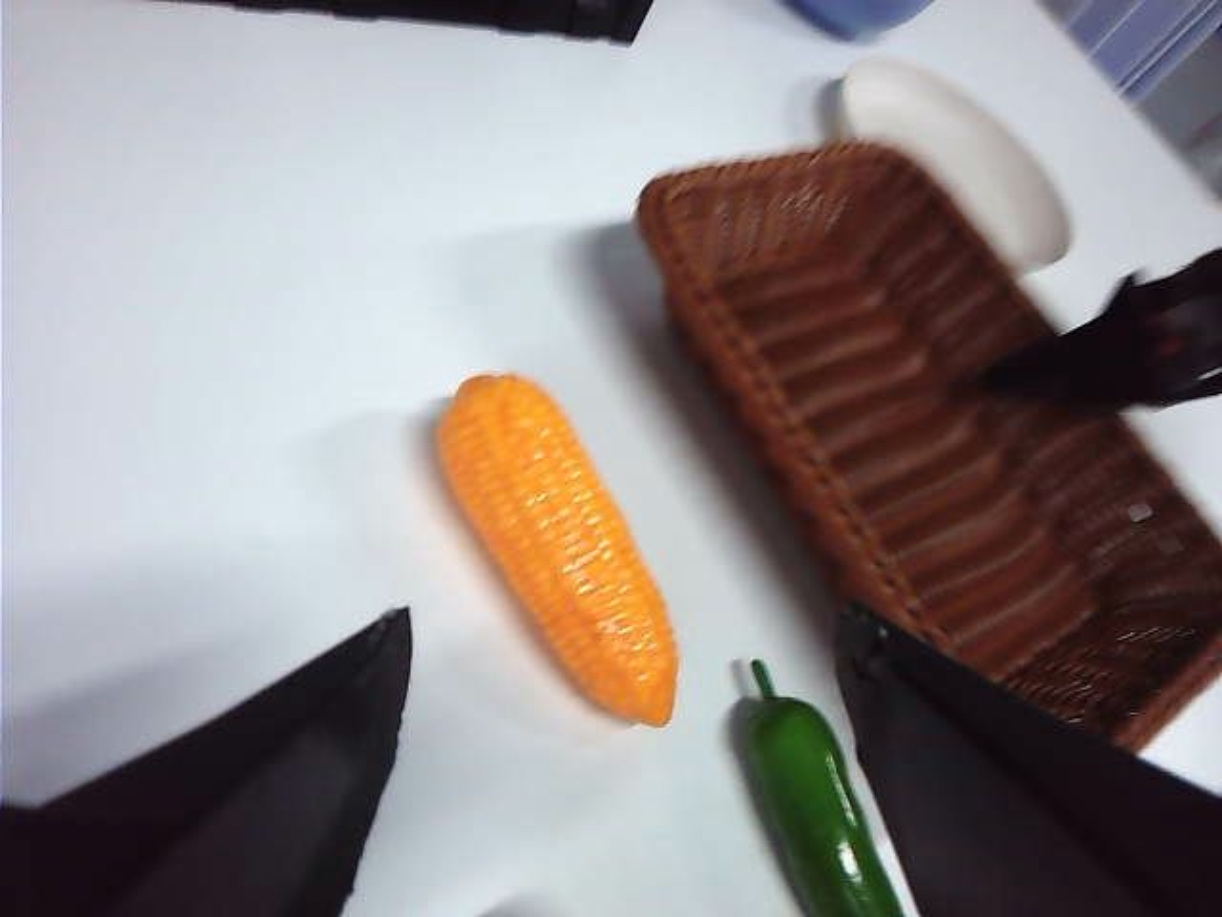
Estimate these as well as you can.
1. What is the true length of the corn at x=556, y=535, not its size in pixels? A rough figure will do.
5 inches.
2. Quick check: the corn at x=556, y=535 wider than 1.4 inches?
Yes.
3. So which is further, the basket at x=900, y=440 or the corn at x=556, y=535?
The basket.
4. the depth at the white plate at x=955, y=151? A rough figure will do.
26 inches.
